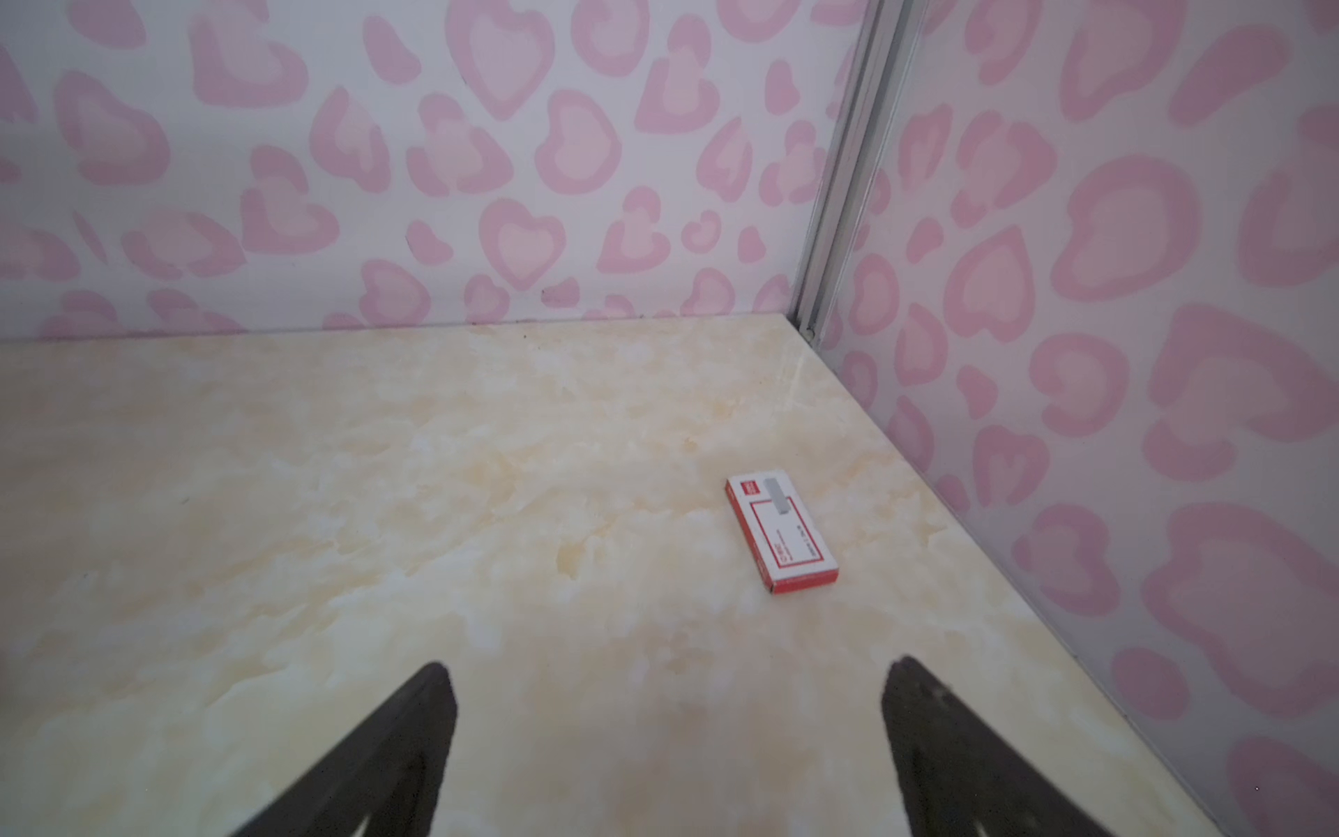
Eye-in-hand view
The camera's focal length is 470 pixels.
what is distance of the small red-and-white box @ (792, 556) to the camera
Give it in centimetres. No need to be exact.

25 centimetres

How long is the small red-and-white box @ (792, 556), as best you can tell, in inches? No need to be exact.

3 inches

